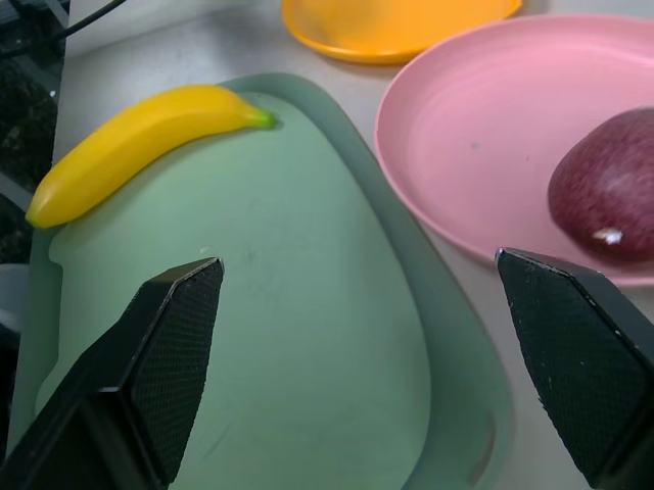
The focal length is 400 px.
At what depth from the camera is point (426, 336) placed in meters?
0.169

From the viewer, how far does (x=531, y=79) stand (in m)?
0.247

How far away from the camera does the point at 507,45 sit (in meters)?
0.260

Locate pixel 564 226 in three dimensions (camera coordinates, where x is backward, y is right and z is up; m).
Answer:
(-0.175, 0.106, 0.008)

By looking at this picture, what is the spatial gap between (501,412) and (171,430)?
0.126 metres

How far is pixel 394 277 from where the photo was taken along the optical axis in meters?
0.187

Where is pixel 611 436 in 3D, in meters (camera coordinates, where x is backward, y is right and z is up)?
(-0.062, 0.046, -0.030)

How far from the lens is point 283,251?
20.9cm

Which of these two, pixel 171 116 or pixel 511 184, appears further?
pixel 171 116

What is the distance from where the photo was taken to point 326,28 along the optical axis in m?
0.335

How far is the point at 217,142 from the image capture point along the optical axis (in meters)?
0.269

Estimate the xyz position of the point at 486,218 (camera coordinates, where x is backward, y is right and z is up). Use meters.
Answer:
(-0.194, 0.080, 0.013)

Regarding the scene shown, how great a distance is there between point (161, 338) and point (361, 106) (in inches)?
9.29

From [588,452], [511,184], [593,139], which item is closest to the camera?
[588,452]

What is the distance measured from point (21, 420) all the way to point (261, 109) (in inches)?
8.49

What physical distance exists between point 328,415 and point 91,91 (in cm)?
35.8

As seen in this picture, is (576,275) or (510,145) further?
(510,145)

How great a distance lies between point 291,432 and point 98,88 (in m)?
0.352

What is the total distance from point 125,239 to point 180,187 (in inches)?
1.80

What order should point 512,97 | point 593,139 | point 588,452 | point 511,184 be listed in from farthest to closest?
point 512,97, point 511,184, point 593,139, point 588,452

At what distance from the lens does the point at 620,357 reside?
0.199ft

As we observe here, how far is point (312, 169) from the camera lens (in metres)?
0.238

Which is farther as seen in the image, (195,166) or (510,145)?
(195,166)
